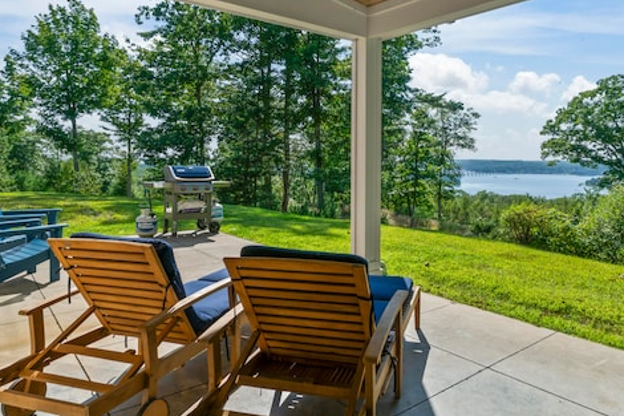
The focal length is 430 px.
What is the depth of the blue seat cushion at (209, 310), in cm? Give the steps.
Edge pixels: (198, 280), (198, 334)
True size ≈ 32.6 cm
Size in pixels = 334 - 280 = 54 px
Depth = focal length · true size / size in pixels = 430 · 32.6 / 54 = 259.6 cm
